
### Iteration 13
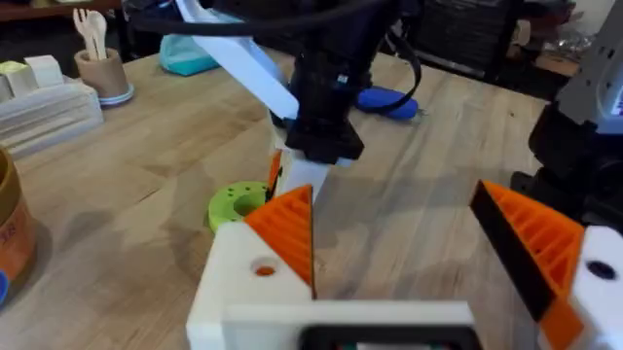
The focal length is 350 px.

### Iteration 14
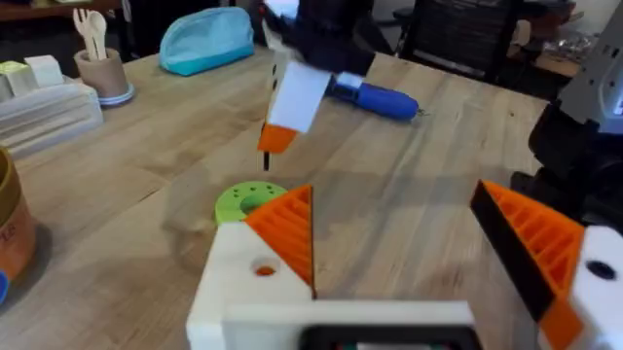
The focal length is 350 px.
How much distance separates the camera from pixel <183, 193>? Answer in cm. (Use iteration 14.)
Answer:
Looks like 41.3 cm.
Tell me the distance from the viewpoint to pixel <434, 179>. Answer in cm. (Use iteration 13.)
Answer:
It's roughly 50.1 cm from the lens.
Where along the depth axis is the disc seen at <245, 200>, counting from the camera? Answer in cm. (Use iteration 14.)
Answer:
Depth: 39.3 cm.
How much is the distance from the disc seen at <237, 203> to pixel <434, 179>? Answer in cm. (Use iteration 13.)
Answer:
Roughly 28.2 cm.
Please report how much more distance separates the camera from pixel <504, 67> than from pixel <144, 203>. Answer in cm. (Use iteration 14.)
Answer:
Depth difference is 122.1 cm.
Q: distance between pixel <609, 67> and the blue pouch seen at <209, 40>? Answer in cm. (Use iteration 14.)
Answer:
approx 61.1 cm
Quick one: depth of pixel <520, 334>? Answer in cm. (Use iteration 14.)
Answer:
It's roughly 32.4 cm from the lens.
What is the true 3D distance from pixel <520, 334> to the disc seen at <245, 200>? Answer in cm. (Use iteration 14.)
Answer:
About 29.7 cm, straight-line.
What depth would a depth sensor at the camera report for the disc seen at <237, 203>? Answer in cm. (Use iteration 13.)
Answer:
I'd say 38.7 cm.
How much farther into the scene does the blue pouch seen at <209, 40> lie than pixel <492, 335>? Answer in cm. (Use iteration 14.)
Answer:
36.4 cm farther.
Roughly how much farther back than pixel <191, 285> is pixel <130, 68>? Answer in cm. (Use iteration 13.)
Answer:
Something like 33.9 cm.
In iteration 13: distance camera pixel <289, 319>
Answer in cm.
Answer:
The camera is 11.3 cm from pixel <289, 319>.
